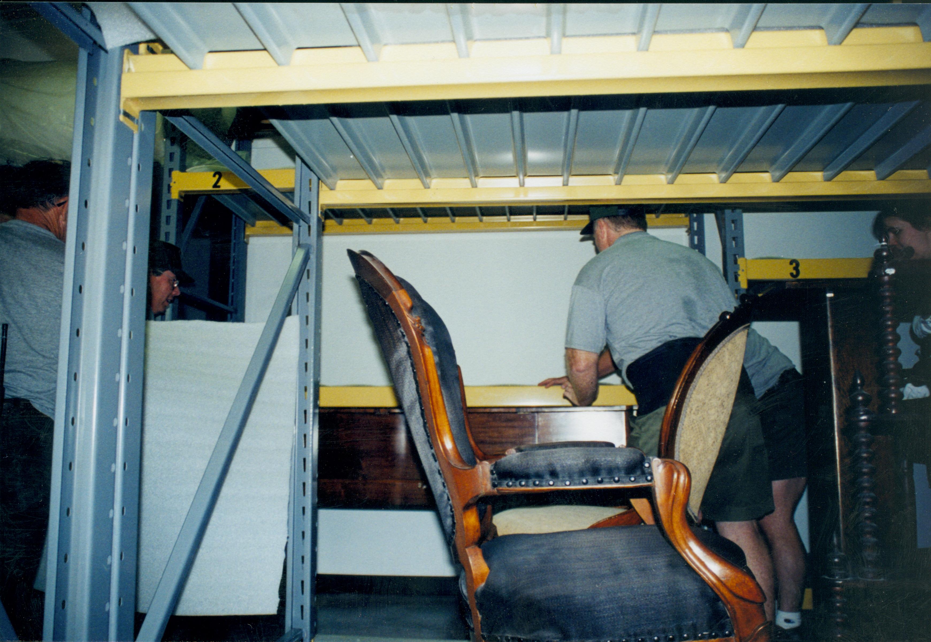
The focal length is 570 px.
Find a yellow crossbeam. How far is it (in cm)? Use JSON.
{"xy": [454, 225], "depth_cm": 309.4}
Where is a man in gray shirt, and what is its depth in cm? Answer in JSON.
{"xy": [661, 337], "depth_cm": 197.4}
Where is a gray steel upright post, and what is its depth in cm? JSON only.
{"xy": [100, 369], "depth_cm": 133.4}
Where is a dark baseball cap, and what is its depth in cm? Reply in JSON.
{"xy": [610, 212], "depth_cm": 233.8}
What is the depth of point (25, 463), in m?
1.80
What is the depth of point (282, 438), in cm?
197.4
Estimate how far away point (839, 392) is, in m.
1.92
